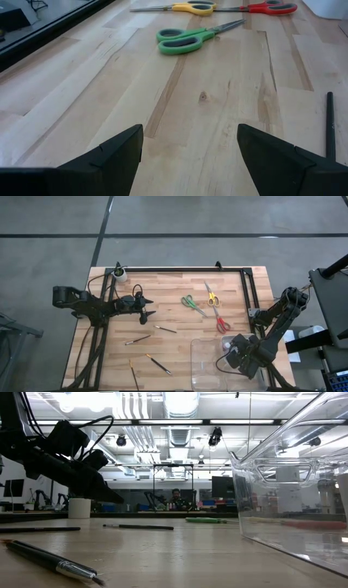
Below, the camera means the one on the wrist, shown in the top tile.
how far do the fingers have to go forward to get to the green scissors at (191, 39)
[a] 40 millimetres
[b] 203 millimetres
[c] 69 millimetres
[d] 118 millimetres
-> [b]
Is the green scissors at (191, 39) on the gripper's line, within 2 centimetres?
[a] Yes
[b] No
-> [b]
